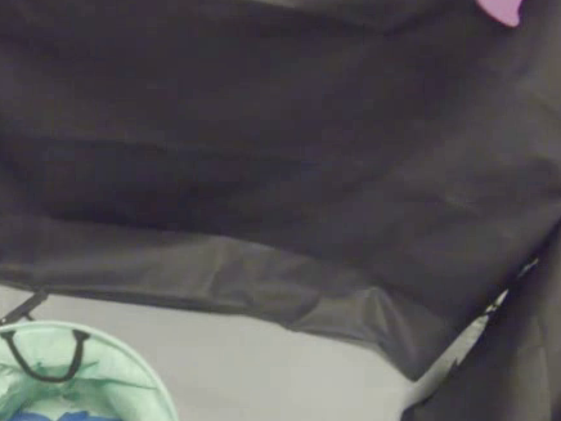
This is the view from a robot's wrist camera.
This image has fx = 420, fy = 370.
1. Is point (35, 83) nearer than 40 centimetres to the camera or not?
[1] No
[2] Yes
1
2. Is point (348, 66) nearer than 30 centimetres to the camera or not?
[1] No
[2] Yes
1
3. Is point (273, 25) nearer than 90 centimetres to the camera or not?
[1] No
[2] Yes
2
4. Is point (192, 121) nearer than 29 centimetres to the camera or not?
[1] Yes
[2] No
2
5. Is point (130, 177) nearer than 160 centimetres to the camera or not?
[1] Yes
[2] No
1
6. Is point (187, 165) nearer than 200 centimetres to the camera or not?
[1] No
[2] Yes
2
